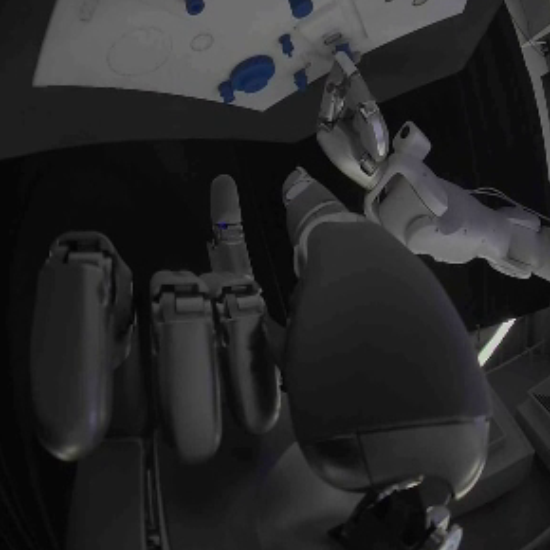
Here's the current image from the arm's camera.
Q: At what distance from the camera does the surface at column 262, row 36 appear in mm? Leave out the unit.
A: 232
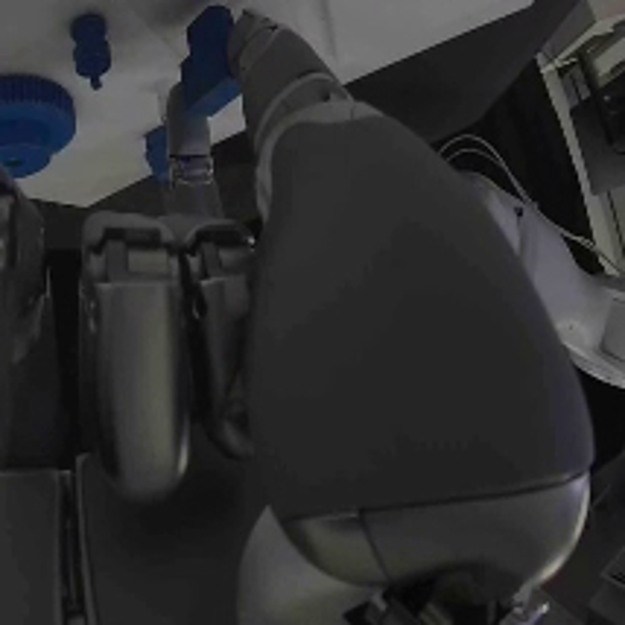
Q: At what distance from the camera does the surface at column 611, row 13 appear in mm? Leave out the unit.
A: 896
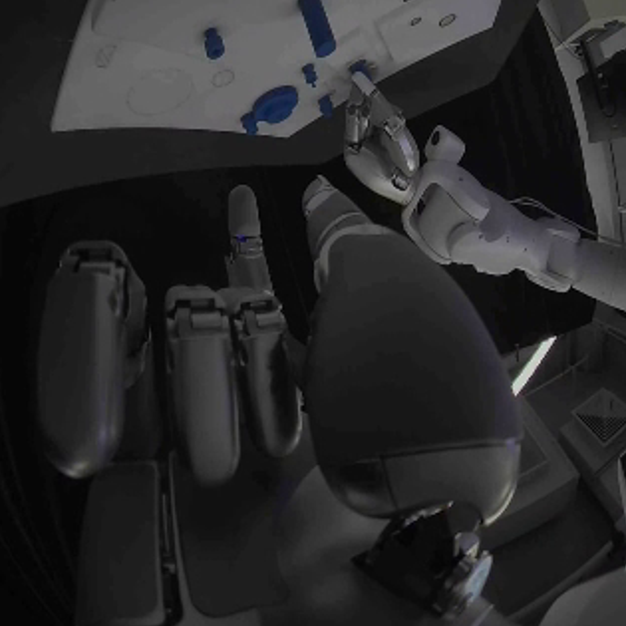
Q: At what distance from the camera does the surface at column 112, row 169 appear in mm? Leave out the unit.
A: 262
